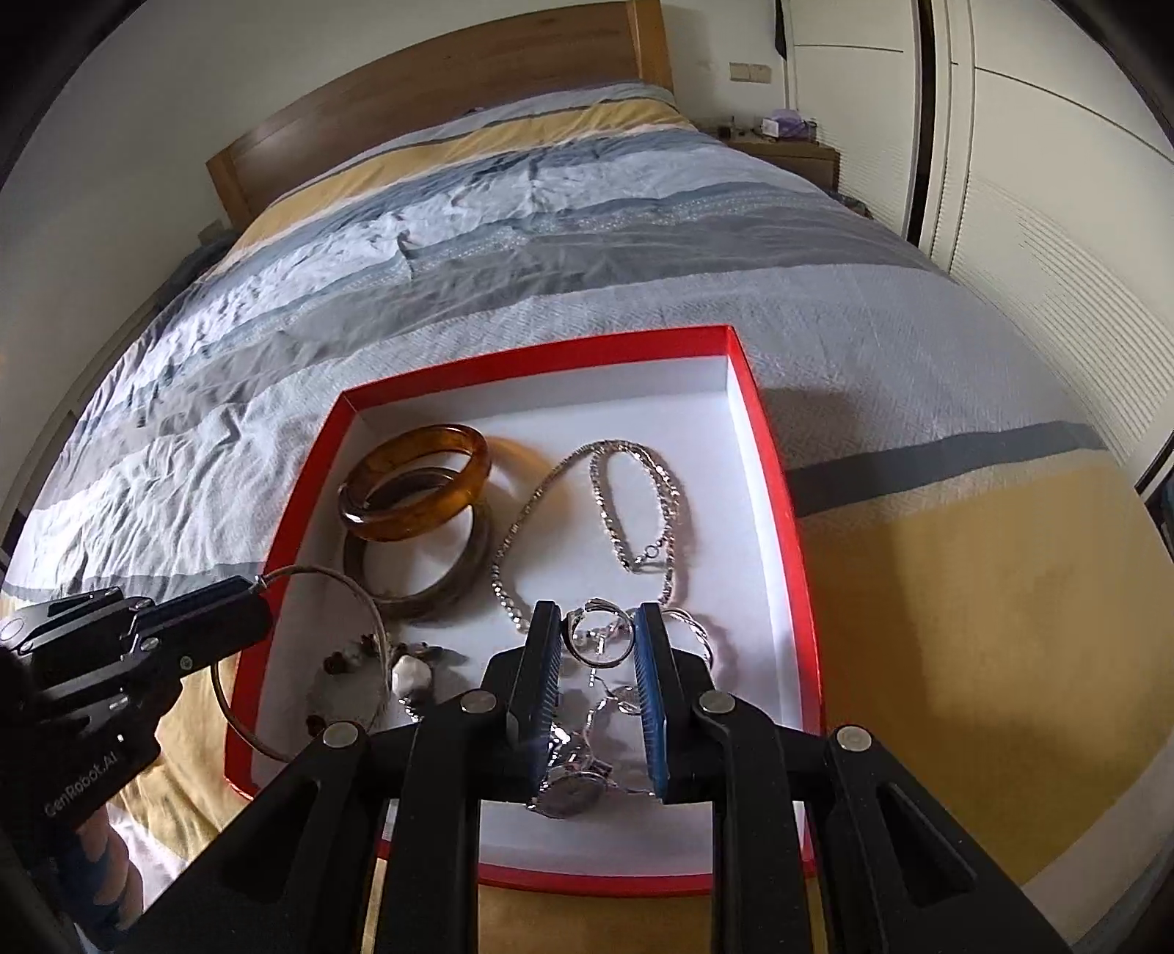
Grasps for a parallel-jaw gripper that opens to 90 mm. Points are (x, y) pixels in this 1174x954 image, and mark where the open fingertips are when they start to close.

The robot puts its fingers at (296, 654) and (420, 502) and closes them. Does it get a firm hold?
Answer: No

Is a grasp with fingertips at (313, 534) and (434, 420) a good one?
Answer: No

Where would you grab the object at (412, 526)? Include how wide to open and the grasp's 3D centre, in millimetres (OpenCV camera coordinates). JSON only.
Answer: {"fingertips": [[347, 550], [500, 434]], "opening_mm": 90, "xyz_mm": [-80, -4, 196]}

